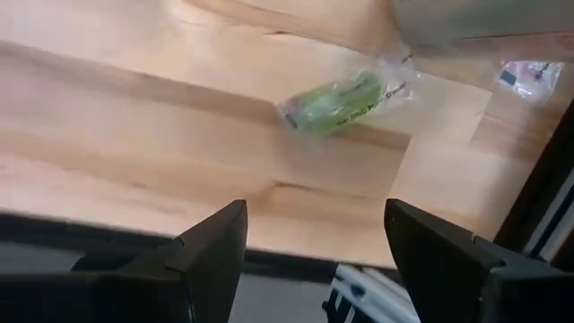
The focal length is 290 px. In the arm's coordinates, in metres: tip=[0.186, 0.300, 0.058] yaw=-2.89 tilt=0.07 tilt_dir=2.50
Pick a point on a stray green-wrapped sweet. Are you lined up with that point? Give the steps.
Stray green-wrapped sweet: at (321, 110)
Spot straight below the gripper: (306, 147)
Offset right in the picture ≈ 0.008 m
Offset up in the picture ≈ 0.022 m
Picture right, in the arm's axes = (cos(yaw), sin(yaw)) = (cos(-2.89), sin(-2.89)) = (-0.969, -0.249)
Picture up, in the arm's axes = (-sin(yaw), cos(yaw)) = (0.249, -0.969)
Move = offset right × picture right + offset up × picture up = 0.008 × (-0.969, -0.249) + 0.022 × (0.249, -0.969) = (-0.002, -0.023) m
New position = tip + move = (0.186, 0.300) + (-0.002, -0.023) = (0.184, 0.277) m
Distance to move = √((-0.002)² + (-0.023)²) = 0.023 m
Lined up (within 0.02 m)? 0.023 ≥ 0.02, so no
